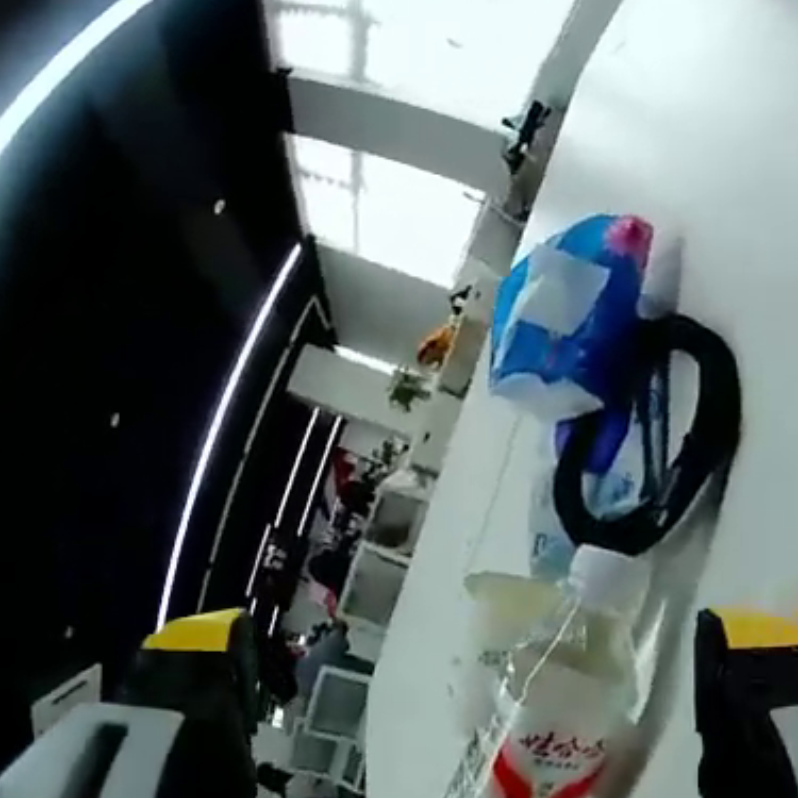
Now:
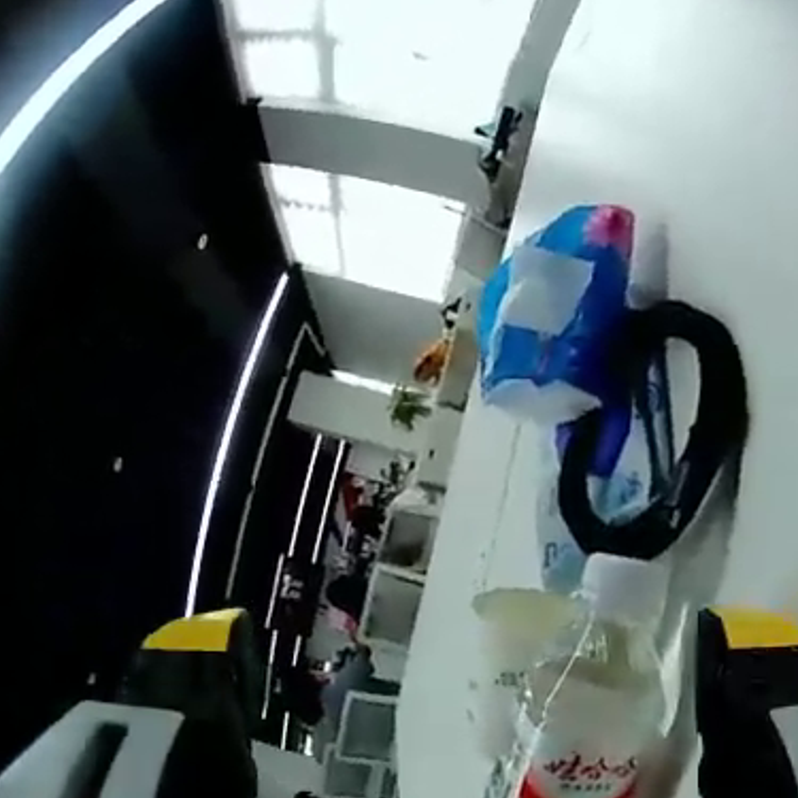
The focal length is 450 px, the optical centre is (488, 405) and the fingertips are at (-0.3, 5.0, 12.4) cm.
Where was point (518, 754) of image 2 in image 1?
[495, 727]
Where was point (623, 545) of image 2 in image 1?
[612, 540]
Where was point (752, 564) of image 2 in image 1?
[735, 565]
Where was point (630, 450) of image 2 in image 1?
[627, 451]
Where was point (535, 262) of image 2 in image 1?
[554, 263]
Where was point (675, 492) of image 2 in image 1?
[665, 494]
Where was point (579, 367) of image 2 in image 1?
[586, 368]
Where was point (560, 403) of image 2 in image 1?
[565, 401]
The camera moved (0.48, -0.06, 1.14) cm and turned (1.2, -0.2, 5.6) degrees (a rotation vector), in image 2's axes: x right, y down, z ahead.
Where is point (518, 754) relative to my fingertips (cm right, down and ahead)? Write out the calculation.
Same point in image 1: (495, 727)
Lens distortion: too large to triangulate
Depth by eye ≈ 13.7 cm
Right of the camera ≈ 1.2 cm
Down from the camera ≈ 13.7 cm
Offset = (right, down, depth) - fingertips = (1.2, 13.7, 13.7) - (-0.3, 5.0, 12.4) = (1.5, 8.7, 1.3) cm
Would the fingertips close on that exact spot? no
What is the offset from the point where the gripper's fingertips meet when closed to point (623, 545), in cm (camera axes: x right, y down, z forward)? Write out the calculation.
Same point in image 1: (612, 540)
Lens distortion: small
With the camera's turn undone = (612, 540) rotated by (-1.2, 0.2, -5.6) degrees = (628, 538)
Shift in y = 538 - 545 = -7 px, too small to triangulate
Depth by eye ≈ 18.7 cm
Right of the camera ≈ 6.0 cm
Down from the camera ≈ 6.2 cm
Offset = (right, down, depth) - fingertips = (6.0, 6.2, 18.7) - (-0.3, 5.0, 12.4) = (6.3, 1.2, 6.3) cm
Would the fingertips close on that exact spot? no
